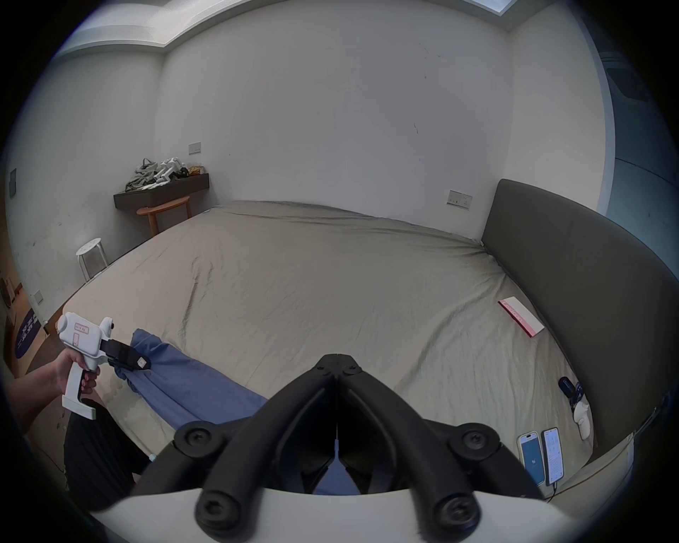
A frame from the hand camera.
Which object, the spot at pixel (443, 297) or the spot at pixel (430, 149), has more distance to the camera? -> The spot at pixel (430, 149).
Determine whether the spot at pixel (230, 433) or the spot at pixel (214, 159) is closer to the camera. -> The spot at pixel (230, 433).
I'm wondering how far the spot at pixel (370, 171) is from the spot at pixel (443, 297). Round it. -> 95 cm.
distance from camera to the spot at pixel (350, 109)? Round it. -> 101 cm.
